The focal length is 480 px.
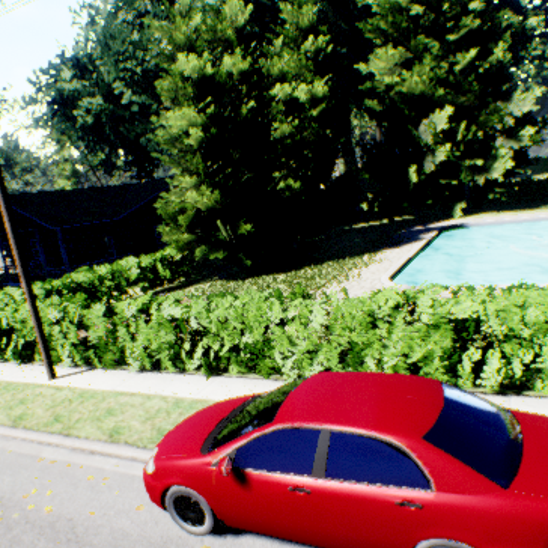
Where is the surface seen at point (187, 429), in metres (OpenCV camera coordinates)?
(-1.17, 2.11, 6.22)

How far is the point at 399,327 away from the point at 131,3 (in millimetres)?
42726

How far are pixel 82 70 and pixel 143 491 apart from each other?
43237mm

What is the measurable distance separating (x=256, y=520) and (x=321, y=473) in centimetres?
106

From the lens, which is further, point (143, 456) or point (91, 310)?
point (91, 310)

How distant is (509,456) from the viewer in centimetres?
440

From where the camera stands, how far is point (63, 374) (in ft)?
40.0

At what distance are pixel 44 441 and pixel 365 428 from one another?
6.75m

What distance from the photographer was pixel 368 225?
139 feet

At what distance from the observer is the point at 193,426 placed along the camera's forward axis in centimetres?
625

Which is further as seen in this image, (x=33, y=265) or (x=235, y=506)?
(x=33, y=265)

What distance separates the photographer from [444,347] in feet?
27.3

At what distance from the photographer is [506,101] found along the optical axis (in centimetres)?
3624

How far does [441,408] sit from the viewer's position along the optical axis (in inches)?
190

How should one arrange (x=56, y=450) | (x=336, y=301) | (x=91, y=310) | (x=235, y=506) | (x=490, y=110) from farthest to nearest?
1. (x=490, y=110)
2. (x=91, y=310)
3. (x=336, y=301)
4. (x=56, y=450)
5. (x=235, y=506)

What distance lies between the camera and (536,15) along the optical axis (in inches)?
1446

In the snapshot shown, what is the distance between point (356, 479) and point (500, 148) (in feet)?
117

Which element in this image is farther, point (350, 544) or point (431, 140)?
point (431, 140)

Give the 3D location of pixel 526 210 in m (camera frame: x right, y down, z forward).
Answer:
(18.98, -4.54, 37.50)

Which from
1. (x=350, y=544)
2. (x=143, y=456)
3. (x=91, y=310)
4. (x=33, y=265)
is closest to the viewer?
(x=350, y=544)

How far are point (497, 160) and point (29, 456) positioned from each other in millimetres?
35542

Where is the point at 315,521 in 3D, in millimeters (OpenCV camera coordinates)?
(423, 2576, 4717)

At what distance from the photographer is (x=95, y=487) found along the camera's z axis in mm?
6934
